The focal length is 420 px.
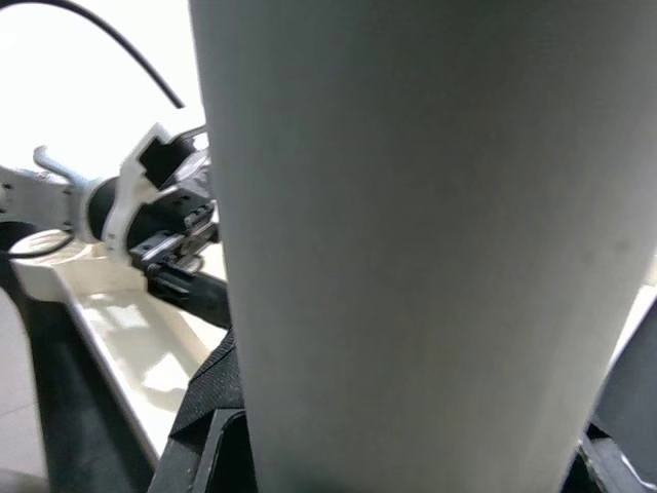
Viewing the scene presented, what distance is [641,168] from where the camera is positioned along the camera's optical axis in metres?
0.04

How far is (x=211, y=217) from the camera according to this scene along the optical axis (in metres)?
0.27

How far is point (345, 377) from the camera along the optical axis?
0.174ft

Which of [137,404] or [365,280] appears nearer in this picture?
[365,280]

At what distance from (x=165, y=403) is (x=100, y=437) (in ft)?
0.13

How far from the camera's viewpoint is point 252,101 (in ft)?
0.15

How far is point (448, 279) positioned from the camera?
0.147 feet

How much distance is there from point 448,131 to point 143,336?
0.32 metres

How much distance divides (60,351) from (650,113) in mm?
354

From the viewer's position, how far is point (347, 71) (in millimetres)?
40

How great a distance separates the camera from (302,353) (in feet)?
0.18

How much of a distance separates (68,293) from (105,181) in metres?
0.10

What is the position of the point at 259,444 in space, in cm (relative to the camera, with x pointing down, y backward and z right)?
(3.1, -6.2, -1.0)

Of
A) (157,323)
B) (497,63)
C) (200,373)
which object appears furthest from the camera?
(157,323)

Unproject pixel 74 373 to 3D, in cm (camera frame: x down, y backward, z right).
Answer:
(9.5, -28.5, -17.4)

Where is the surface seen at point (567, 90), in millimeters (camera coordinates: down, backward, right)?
(-13, -38, 22)

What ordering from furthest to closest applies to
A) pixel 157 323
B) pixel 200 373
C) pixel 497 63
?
pixel 157 323 > pixel 200 373 > pixel 497 63

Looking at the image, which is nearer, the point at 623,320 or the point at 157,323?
the point at 623,320

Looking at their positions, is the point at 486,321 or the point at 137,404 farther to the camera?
the point at 137,404

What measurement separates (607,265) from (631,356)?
0.40 meters

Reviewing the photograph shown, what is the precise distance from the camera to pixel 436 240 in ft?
0.14

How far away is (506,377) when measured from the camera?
1.96 inches
